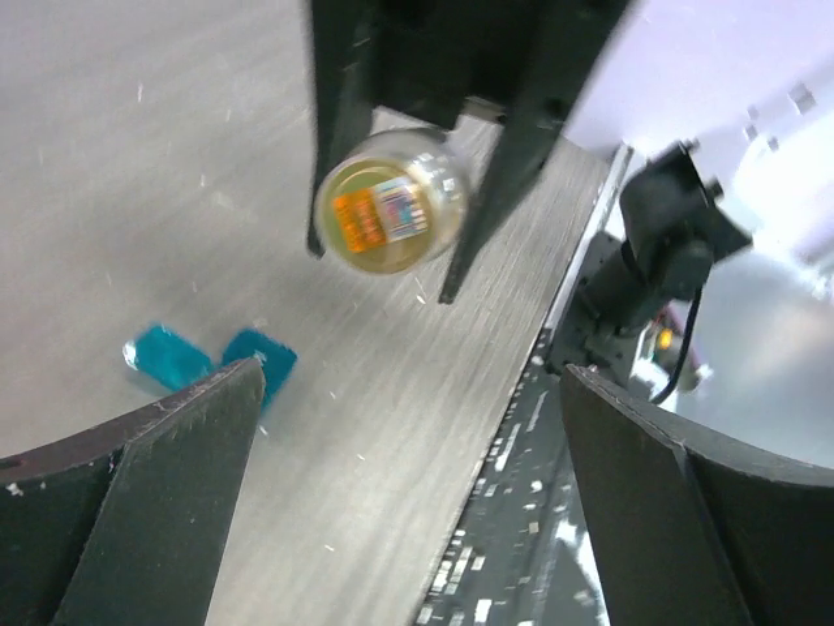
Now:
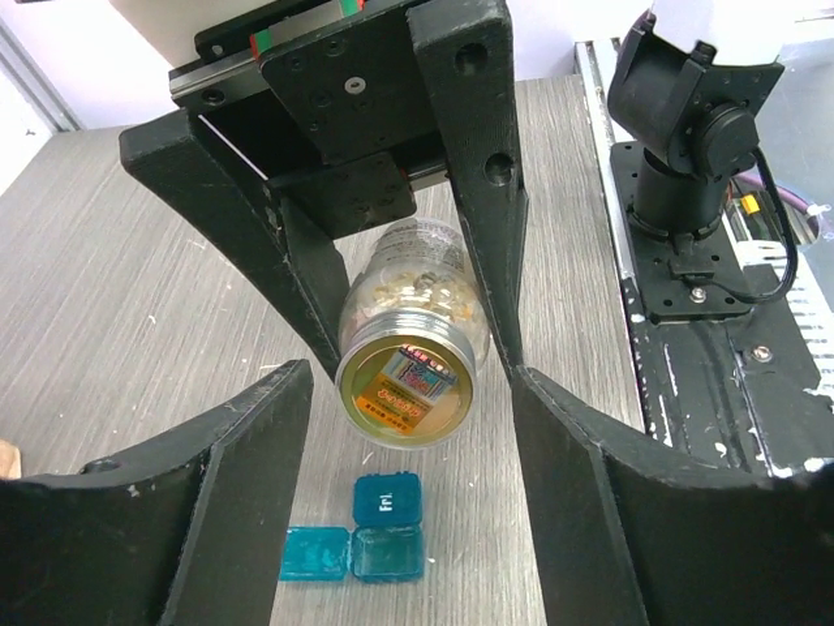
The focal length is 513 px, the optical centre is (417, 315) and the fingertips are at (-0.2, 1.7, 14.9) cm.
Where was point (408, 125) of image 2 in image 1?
[505, 41]
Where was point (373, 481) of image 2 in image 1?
[256, 339]
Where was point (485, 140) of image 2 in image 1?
[557, 81]
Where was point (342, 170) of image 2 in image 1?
[431, 43]
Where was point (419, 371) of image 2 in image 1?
[402, 205]
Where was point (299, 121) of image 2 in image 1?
out of view
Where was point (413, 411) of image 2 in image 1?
[372, 236]
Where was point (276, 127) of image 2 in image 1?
out of view
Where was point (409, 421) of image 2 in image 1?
[363, 243]
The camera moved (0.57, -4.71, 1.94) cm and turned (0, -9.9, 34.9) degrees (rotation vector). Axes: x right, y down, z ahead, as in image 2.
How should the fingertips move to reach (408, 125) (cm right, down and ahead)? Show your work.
In image 1: (505, 41)
Lens distortion: small
Corrected for the turn = (505, 41) rotated by (0, 9.9, -34.9) degrees = (415, 9)
Shift in y = 9 - 125 = -116 px
Pixels from centre = 9 - 315 = -306 px
Depth = (focal length * move down - pixels from centre * move ahead) / shift = (513 * (-4.71) - (-306) * 1.94) / (-116) = (-2416.23 - (-593.64)) / (-116) = -1822.59 / (-116) = 15.7 cm
Right of the camera = (x - centre x) * depth / focal length = (408 - 417) * 15.7 / 513 = -0.3 cm
Down from the camera = (y - centre y) * depth / focal length = (125 - 315) * 15.7 / 513 = -5.8 cm
From the fingertips = (right, down, depth) - fingertips = (-0.3, -5.8, 15.7) - (-0.2, 1.7, 14.9) = (-0.1, -7.5, 0.8) cm
Would closing now pinch that exact spot? no
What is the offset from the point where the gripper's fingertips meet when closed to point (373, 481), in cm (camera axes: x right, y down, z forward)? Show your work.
In image 1: (256, 339)
Lens distortion: small
Corrected for the turn = (256, 339) rotated by (0, 9.9, -34.9) degrees = (385, 397)
Shift in y = 397 - 481 = -84 px
Pixels from centre = 397 - 315 = 82 px
Depth = (focal length * move down - pixels from centre * move ahead) / shift = (513 * (-4.71) - 82 * 1.94) / (-84) = (-2416.23 - 159.08) / (-84) = -2575.31 / (-84) = 30.7 cm
Right of the camera = (x - centre x) * depth / focal length = (373 - 417) * 30.7 / 513 = -2.6 cm
Down from the camera = (y - centre y) * depth / focal length = (481 - 315) * 30.7 / 513 = 9.9 cm
From the fingertips = (right, down, depth) - fingertips = (-2.6, 9.9, 30.7) - (-0.2, 1.7, 14.9) = (-2.4, 8.2, 15.8) cm
Would closing now pinch that exact spot? no
